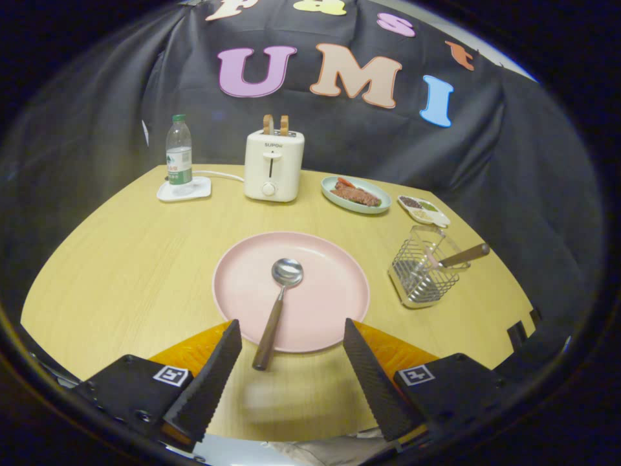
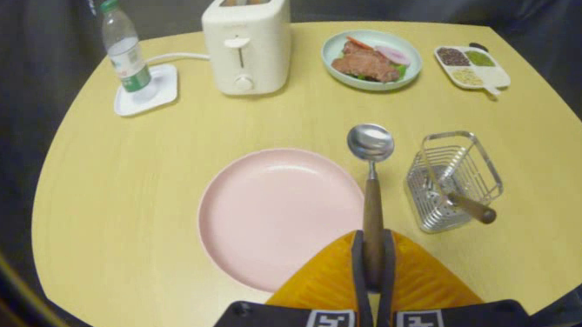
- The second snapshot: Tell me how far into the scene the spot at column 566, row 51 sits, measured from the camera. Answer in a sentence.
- The image puts the spot at column 566, row 51 at a depth of 22.2 in.
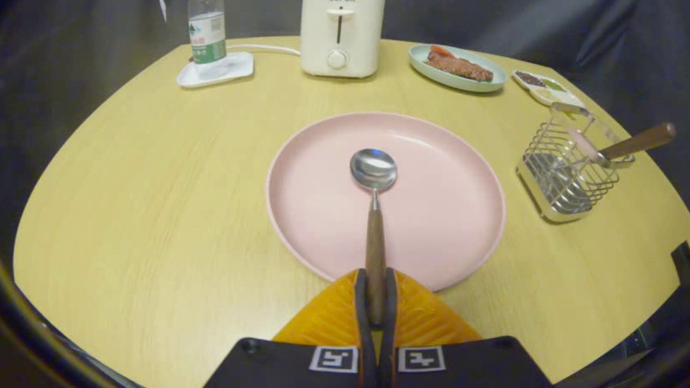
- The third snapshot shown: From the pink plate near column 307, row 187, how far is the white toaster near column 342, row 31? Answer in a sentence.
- The direct distance between the pink plate near column 307, row 187 and the white toaster near column 342, row 31 works out to 10.5 in.
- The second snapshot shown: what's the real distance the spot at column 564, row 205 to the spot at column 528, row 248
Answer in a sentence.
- The spot at column 564, row 205 and the spot at column 528, row 248 sit about 4.8 in from each other.
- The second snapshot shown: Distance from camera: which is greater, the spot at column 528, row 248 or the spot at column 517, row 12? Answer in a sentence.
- Between the spot at column 528, row 248 and the spot at column 517, row 12, the object deeper in the scene is the spot at column 517, row 12.
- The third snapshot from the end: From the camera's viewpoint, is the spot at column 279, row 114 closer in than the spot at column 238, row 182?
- Nope.
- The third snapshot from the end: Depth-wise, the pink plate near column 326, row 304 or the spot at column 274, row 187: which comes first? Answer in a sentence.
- Looking at the pink plate near column 326, row 304 and the spot at column 274, row 187, the camera sits closer to the pink plate near column 326, row 304.
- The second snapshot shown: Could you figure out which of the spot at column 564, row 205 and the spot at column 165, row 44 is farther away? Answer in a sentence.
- Of the two, the spot at column 564, row 205 and the spot at column 165, row 44, the farther is the spot at column 165, row 44.
